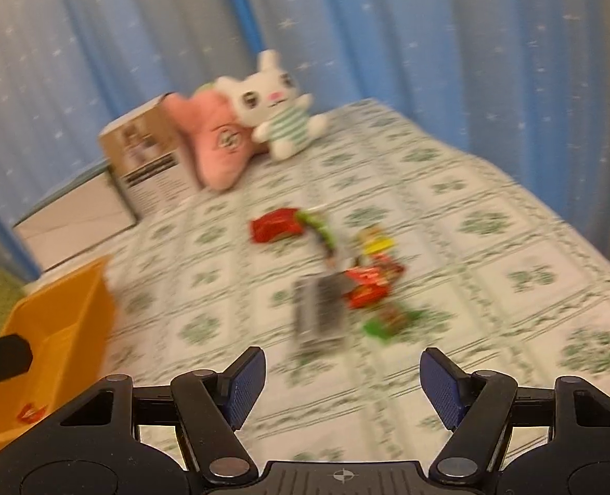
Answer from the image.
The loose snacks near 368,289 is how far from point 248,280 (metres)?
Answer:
approx 0.154 m
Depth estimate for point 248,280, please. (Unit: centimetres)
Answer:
That's 41.7 cm.
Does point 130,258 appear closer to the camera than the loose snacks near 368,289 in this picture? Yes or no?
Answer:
no
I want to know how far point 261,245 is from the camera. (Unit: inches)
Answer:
It's roughly 18.2 in from the lens.
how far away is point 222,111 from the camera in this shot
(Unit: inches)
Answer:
That's 25.2 in.
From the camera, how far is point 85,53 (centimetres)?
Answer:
Close to 82.6 cm.
